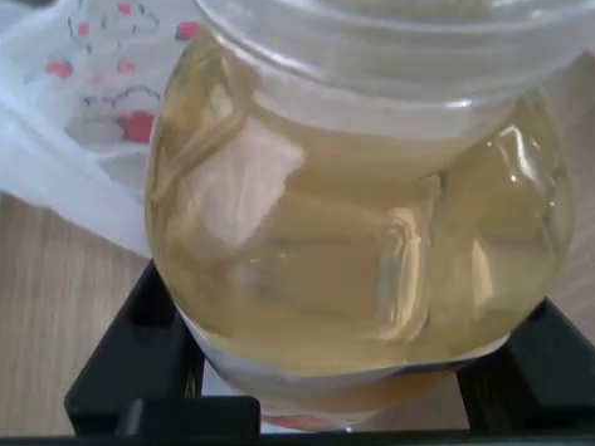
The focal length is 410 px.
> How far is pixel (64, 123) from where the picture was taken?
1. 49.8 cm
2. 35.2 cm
2
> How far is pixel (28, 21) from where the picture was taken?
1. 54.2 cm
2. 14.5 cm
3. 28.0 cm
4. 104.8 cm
3
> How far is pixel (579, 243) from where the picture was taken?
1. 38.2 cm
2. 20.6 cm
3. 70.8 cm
1
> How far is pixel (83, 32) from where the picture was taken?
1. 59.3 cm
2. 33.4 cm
2
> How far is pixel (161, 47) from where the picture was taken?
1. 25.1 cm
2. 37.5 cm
2
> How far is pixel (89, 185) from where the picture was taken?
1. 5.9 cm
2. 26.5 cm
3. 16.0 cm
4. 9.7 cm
2
